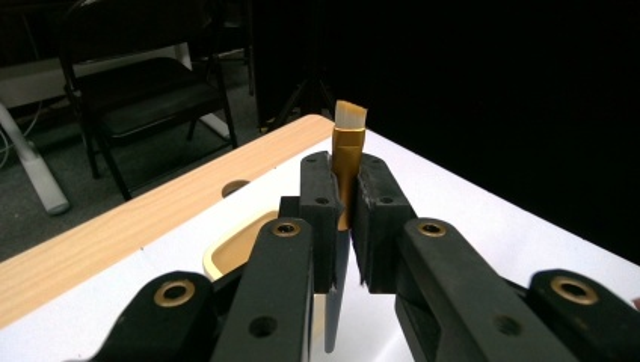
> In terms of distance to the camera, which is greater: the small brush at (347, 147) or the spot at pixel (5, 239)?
Looks like the spot at pixel (5, 239).
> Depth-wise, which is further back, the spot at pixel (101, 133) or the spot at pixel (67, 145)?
The spot at pixel (67, 145) is further away.
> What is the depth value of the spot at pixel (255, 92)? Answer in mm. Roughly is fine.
Approximately 1401 mm.
